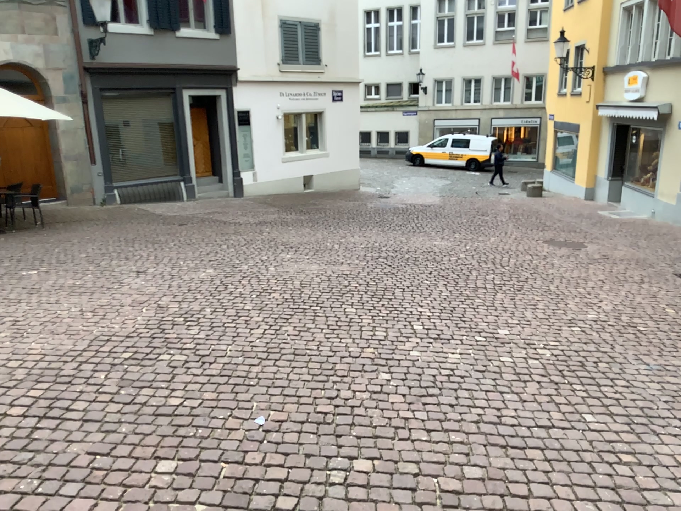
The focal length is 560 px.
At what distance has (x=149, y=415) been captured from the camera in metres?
3.14

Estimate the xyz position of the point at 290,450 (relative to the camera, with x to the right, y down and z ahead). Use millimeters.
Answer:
(-227, 981, 2848)

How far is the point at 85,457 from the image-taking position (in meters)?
2.69

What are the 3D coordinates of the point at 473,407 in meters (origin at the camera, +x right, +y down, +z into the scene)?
(0.85, 0.93, 3.44)

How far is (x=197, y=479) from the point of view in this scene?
256 centimetres

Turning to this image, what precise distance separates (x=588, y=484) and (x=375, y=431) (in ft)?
3.51

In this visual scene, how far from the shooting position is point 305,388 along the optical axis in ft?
11.8

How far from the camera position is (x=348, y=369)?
3.94 metres

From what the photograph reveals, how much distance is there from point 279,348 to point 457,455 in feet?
5.86

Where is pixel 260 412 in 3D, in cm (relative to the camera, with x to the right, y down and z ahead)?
(-43, 90, 324)

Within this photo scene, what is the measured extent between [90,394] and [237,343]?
1.24 metres

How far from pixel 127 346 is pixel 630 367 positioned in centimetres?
381

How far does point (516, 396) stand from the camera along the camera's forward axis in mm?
3621

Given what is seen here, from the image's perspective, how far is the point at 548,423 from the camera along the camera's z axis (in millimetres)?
3262

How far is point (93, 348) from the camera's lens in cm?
412

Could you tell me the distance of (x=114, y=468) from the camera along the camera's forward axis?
2613 mm
